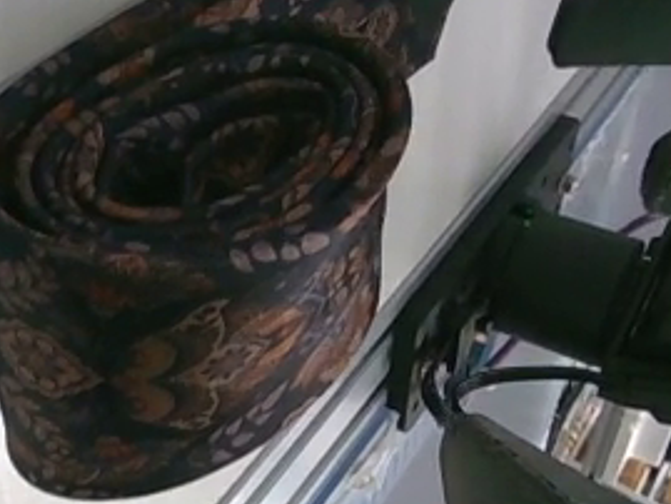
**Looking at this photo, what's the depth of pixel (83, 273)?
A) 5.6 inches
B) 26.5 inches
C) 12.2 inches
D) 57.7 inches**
A)

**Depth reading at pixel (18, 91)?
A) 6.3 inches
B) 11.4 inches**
A)

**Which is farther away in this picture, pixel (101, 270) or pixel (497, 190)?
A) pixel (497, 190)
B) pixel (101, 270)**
A)

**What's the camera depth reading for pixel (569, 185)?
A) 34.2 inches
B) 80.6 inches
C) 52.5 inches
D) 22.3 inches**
D)

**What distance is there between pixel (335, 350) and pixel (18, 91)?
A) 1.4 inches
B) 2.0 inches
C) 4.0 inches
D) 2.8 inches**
D)

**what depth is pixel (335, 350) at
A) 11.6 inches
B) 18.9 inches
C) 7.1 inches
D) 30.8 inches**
C)

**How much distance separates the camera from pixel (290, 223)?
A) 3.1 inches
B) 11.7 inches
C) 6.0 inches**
C)

